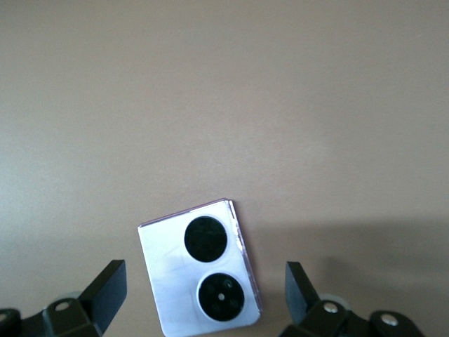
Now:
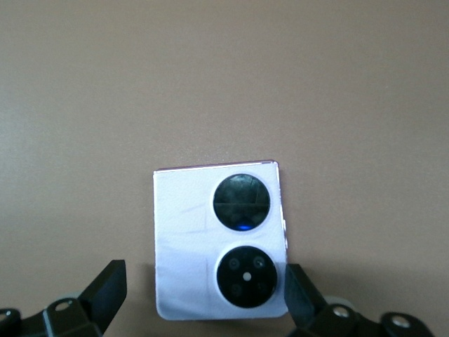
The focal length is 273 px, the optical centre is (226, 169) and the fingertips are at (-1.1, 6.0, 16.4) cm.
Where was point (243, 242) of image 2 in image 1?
[213, 270]
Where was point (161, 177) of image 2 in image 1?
[143, 231]
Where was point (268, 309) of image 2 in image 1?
[242, 319]
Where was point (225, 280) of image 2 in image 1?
[205, 302]
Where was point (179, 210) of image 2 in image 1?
[161, 254]
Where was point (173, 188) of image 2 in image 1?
[154, 237]
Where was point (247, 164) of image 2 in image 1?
[204, 207]
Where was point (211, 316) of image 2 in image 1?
[202, 331]
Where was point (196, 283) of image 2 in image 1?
[185, 308]
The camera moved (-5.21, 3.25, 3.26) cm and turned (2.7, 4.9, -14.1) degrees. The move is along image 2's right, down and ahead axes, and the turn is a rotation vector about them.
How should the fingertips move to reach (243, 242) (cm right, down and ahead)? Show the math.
Match in image 1: (213, 270)
Lens distortion: small
Corrected for the turn = (213, 270) rotated by (-2.7, -4.9, 14.1) degrees = (163, 277)
Parallax in x = 163 − 243 = -80 px
Pixels from centre = 163 − 226 = -63 px
Depth = (focal length × move right − pixels from centre × move ahead) ÷ parallax = (273 × (-5.21) − (-63) × 3.26) ÷ (-80) = (-1422.33 − (-205.38)) ÷ (-80) = -1216.95 ÷ (-80) = 15.2 cm
Right of the camera = (x − centre x) × depth ÷ focal length = (243 − 226) × 15.2 ÷ 273 = 0.9 cm
Down from the camera = (y − centre y) × depth ÷ focal length = (242 − 169) × 15.2 ÷ 273 = 4.1 cm
From the fingertips = (right, down, depth) − fingertips = (0.9, 4.1, 15.2) − (-1.1, 6.0, 16.4) = (2.0, -1.9, -1.2) cm
If I closed now, would that point be between the fingertips? no
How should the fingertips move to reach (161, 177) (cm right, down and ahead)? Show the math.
Match in image 1: (143, 231)
Lens distortion: small
Corrected for the turn = (143, 231) rotated by (-2.7, -4.9, 14.1) degrees = (101, 221)
Parallax in x = 101 − 161 = -60 px
Pixels from centre = 101 − 226 = -125 px
Depth = (focal length × move right − pixels from centre × move ahead) ÷ parallax = (273 × (-5.21) − (-125) × 3.26) ÷ (-60) = (-1422.33 − (-407.5)) ÷ (-60) = -1014.83 ÷ (-60) = 16.9 cm
Right of the camera = (x − centre x) × depth ÷ focal length = (161 − 226) × 16.9 ÷ 273 = -4.0 cm
Down from the camera = (y − centre y) × depth ÷ focal length = (177 − 169) × 16.9 ÷ 273 = 0.5 cm
From the fingertips = (right, down, depth) − fingertips = (-4.0, 0.5, 16.9) − (-1.1, 6.0, 16.4) = (-2.9, -5.5, 0.5) cm
If I closed now, would that point be between the fingertips? no
